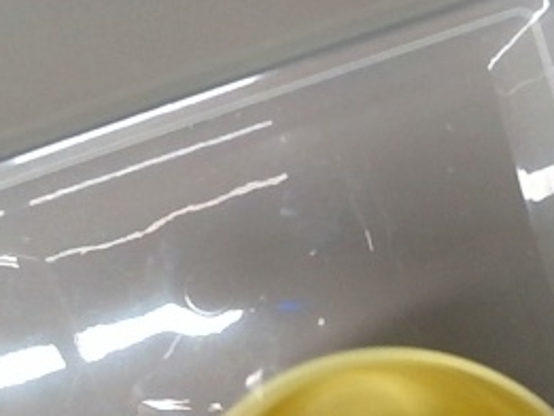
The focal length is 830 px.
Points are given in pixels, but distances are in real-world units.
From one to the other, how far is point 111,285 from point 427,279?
85mm

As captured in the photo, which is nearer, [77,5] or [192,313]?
[77,5]

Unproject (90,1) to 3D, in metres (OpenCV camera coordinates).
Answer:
(-0.033, -0.036, 0.154)

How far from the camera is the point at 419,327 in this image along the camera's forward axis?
0.717 feet

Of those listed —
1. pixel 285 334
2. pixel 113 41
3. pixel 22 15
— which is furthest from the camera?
pixel 285 334

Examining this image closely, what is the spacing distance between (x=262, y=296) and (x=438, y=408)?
0.06 m

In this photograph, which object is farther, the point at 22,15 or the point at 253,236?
the point at 253,236

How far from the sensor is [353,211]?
0.22m

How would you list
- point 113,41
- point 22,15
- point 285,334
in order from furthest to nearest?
point 285,334
point 113,41
point 22,15

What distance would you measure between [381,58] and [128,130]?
0.229 ft

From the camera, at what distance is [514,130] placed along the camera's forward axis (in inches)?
8.74

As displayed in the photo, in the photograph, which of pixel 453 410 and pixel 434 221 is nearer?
pixel 453 410

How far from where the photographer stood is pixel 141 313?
22.3cm

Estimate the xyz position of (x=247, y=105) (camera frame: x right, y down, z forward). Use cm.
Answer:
(-0.8, -2.7, 22.6)

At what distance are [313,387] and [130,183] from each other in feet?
0.25

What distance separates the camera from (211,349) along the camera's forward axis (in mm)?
221

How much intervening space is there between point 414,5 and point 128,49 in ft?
0.25

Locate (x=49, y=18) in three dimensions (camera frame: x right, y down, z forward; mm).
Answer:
(-41, -34, 155)

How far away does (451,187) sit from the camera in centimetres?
22.1

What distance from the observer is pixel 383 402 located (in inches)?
7.72

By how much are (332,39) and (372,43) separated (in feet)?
0.04

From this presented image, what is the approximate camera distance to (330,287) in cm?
22.1

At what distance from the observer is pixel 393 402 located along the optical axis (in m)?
0.20
